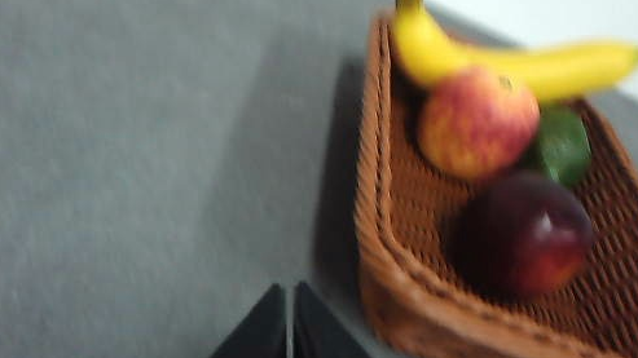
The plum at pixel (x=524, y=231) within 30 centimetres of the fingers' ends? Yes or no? Yes
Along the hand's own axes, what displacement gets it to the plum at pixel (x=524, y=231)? Right by 10.8 centimetres, then down by 5.6 centimetres, then forward by 14.0 centimetres
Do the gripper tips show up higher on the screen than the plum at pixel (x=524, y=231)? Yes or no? No
